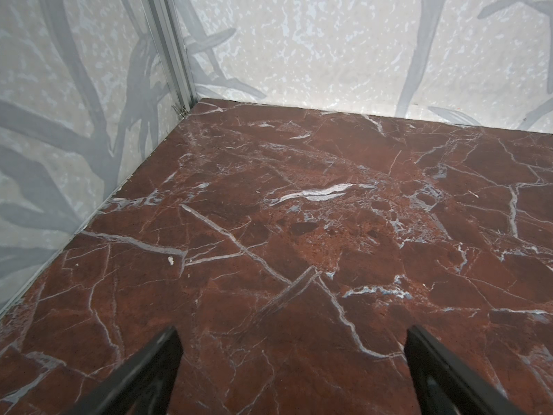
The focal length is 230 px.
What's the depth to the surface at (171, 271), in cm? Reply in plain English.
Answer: The surface at (171, 271) lies at roughly 20.3 centimeters from the camera.
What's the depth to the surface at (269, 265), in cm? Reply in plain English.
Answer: The surface at (269, 265) lies at roughly 20.3 centimeters from the camera.
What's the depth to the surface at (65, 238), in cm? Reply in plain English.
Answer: The surface at (65, 238) lies at roughly 28.6 centimeters from the camera.
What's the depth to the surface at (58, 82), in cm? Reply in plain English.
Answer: The surface at (58, 82) lies at roughly 26.2 centimeters from the camera.
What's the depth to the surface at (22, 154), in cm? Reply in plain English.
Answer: The surface at (22, 154) lies at roughly 24.1 centimeters from the camera.
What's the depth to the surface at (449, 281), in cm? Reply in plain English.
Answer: The surface at (449, 281) lies at roughly 18.6 centimeters from the camera.
